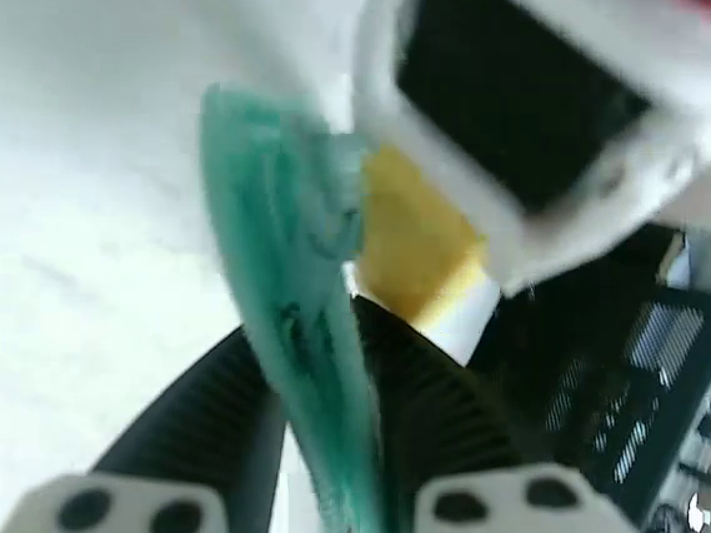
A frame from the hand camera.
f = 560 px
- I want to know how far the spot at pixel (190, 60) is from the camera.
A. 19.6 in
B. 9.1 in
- B
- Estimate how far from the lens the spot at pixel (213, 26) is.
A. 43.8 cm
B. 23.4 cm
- B
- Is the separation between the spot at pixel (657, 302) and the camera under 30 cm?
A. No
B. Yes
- A
